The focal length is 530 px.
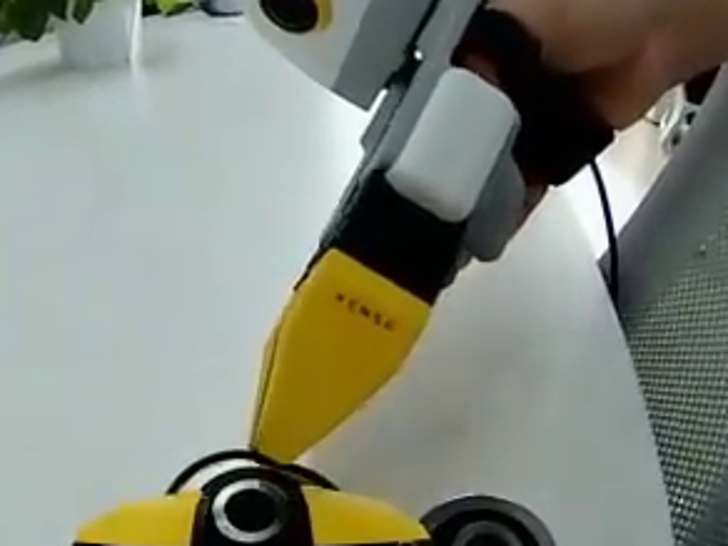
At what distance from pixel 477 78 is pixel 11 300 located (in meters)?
0.220

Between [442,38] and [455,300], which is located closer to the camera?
[442,38]

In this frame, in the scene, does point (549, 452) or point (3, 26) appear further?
point (3, 26)

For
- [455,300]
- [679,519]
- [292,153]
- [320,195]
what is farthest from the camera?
[292,153]

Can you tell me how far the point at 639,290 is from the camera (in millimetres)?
248

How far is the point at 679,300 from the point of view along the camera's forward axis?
0.219m

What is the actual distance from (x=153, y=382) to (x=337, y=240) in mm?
105

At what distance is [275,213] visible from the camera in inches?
11.68

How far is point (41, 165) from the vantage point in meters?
0.347

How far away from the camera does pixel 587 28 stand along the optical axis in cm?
15.0

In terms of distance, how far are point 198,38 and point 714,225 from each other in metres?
0.944

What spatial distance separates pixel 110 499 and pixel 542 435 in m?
0.143

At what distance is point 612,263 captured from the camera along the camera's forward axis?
10.61 inches

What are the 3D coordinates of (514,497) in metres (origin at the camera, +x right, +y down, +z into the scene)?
(0.049, 0.070, 0.151)

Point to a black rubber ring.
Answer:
(203, 467)

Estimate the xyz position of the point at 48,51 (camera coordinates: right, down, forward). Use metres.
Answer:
(-0.639, -0.466, 0.883)

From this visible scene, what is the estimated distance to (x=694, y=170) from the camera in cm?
23.5

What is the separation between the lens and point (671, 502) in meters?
0.163
